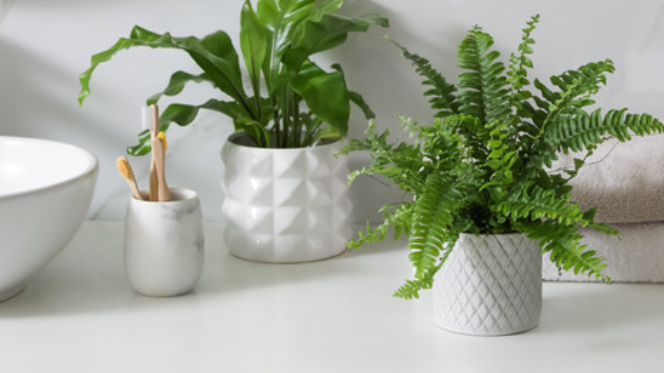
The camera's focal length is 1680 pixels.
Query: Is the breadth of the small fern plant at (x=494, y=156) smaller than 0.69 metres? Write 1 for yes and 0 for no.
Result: 1
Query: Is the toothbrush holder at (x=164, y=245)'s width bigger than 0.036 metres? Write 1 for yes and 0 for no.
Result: 1
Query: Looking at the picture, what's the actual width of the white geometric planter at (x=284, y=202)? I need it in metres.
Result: 0.14 metres
